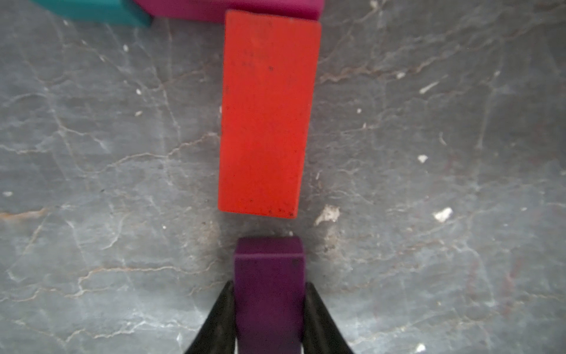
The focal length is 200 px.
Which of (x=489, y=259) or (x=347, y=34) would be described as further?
(x=489, y=259)

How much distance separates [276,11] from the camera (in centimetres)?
6.1

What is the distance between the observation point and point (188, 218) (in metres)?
0.090

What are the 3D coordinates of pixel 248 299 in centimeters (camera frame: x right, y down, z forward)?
(-1.0, 4.5, 7.8)

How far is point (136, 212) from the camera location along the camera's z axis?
8.9 centimetres

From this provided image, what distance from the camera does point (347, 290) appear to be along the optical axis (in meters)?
0.098

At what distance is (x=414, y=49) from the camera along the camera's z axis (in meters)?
0.075

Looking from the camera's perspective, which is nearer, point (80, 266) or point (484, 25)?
point (484, 25)

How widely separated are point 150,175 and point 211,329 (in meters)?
0.061

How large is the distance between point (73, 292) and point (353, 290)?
0.454 feet

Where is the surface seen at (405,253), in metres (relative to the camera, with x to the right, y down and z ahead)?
(0.062, 0.034, 0.094)

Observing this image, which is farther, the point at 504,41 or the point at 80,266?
the point at 80,266

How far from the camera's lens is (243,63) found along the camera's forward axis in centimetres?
6.2

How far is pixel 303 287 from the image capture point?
7.8 cm

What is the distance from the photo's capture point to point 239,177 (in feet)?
0.227

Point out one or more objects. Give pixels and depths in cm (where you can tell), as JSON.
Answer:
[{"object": "teal block", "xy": [92, 12], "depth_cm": 6.5}, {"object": "red block", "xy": [266, 113], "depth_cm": 6.5}, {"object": "magenta block", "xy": [230, 7]}, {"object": "purple block", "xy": [269, 290], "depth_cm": 7.8}]

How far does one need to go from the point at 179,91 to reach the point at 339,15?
66 millimetres

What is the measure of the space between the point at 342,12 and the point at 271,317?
11.1cm
